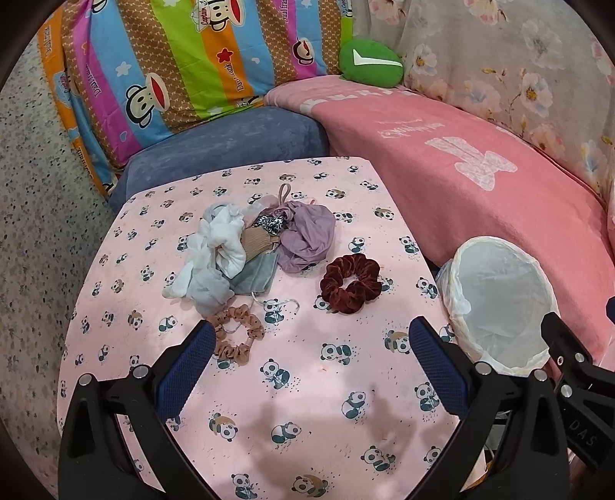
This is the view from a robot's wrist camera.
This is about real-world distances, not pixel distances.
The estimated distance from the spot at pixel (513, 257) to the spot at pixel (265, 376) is 45 cm.
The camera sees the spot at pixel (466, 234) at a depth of 43 cm.
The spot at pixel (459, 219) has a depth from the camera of 43 cm.
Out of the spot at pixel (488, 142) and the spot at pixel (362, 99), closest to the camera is the spot at pixel (488, 142).
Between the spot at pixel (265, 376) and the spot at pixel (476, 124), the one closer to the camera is the spot at pixel (265, 376).
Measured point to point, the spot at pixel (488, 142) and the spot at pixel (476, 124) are 19 cm apart.
